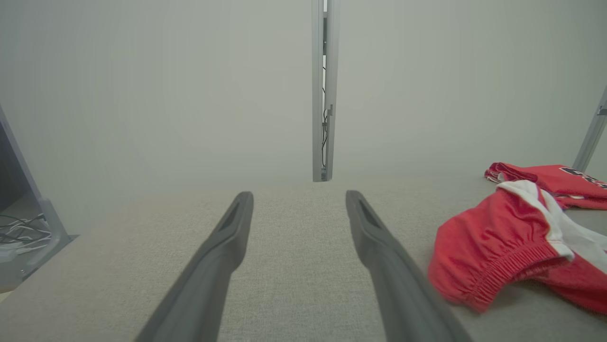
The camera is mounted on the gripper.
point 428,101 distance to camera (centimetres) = 74.0
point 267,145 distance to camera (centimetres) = 75.9
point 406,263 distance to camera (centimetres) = 6.7
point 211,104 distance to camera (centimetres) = 69.6
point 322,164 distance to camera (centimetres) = 81.2
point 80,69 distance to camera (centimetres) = 62.7
